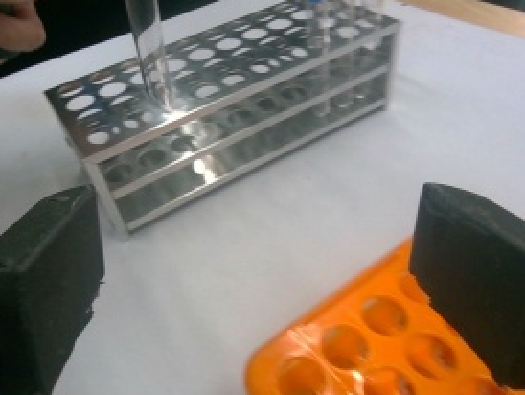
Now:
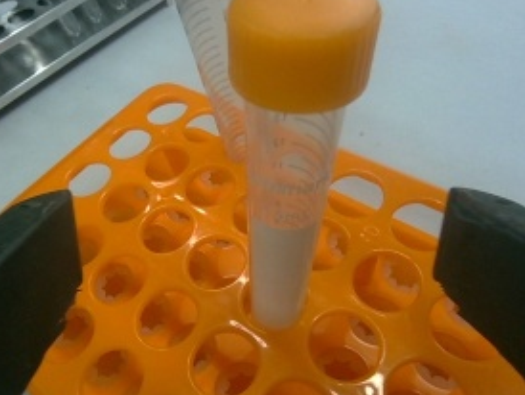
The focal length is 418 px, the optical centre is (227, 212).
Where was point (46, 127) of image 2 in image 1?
[268, 211]
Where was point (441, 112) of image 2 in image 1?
out of view
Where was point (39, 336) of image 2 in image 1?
on the gripper
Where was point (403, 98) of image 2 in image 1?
out of view
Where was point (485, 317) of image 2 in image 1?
on the gripper
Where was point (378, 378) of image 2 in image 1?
out of view
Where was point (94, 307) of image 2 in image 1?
out of view
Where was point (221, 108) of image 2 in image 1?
out of view
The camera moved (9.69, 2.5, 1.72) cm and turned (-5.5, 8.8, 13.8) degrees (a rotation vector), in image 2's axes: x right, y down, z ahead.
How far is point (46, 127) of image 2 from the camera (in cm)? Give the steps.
Match in image 1: (268, 211)
Lens distortion: small
Without the rotation = (268, 211) rotated by (5.5, -8.8, -13.8) degrees = (198, 169)
Parallax in x = 198 − 46 = 152 px
Pixels from centre = 198 − 227 = -29 px
Depth = (focal length × move right − pixels from centre × move ahead) / parallax = (418 × 9.69 − (-29) × 1.72) / 152 = (4050.42 − (-49.88)) / 152 = 4100.3 / 152 = 27.0 cm
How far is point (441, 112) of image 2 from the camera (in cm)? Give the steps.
Match in image 1: out of view, so can't triangulate
Estimated depth ≈ 21.5 cm
